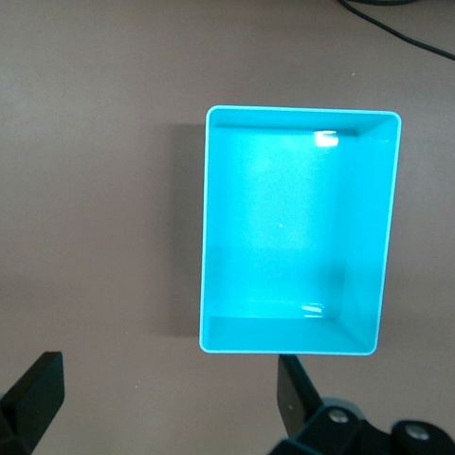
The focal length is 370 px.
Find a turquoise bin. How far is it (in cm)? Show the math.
Position in the image: (300, 180)
Opposite edges: (203, 228), (388, 234)
Span in pixels = sqrt((388 - 203)^2 + (234 - 228)^2) = 185 px
Physical span ≈ 25.0 cm
Distance = focal length * physical span / span in pixels = 370 * 25.0 / 185 = 50.0 cm
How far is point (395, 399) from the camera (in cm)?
60.4
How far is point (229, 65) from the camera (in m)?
0.515
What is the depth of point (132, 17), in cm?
50.3
